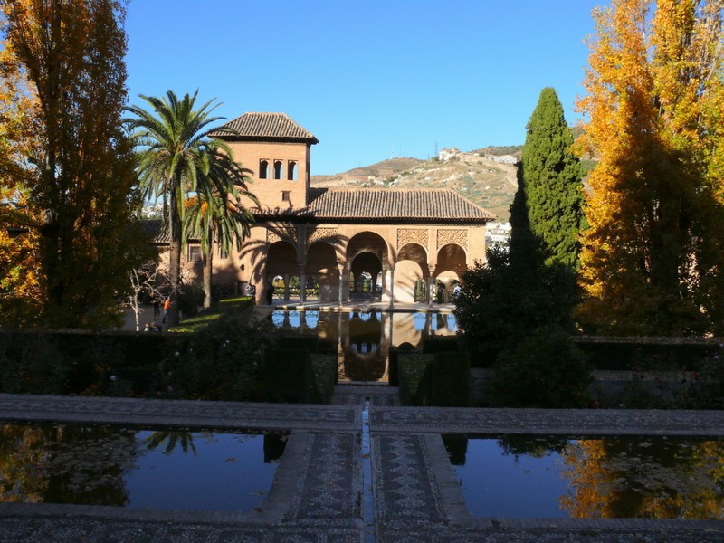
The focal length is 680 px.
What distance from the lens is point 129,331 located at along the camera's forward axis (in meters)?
11.9

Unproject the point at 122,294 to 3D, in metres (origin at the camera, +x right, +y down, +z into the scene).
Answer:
(-4.61, 0.44, 13.02)

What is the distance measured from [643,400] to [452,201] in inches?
1037

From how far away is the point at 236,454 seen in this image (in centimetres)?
654

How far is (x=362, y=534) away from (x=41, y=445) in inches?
142

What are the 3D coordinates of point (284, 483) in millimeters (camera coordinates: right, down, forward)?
(-646, 1771, 5648)

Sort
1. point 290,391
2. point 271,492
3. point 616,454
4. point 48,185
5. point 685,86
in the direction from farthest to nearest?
point 685,86, point 48,185, point 290,391, point 616,454, point 271,492

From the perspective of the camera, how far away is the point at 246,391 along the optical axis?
9.06m

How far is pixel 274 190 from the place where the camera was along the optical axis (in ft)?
112

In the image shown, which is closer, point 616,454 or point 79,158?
point 616,454

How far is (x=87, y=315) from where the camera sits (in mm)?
12414

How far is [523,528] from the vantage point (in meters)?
4.82

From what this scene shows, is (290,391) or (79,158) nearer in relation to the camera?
(290,391)

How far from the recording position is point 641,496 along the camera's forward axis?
5539 millimetres

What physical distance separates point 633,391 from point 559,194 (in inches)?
638

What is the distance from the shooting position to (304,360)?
894cm

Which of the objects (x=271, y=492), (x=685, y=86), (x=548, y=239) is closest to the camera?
(x=271, y=492)

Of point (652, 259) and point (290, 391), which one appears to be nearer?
point (290, 391)

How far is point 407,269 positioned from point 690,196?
79.8 feet

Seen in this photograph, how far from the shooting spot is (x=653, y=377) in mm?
9719

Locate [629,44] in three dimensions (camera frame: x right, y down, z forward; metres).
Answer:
(5.98, -5.07, 15.14)

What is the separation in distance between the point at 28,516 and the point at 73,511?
306mm

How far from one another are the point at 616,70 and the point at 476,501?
1234cm
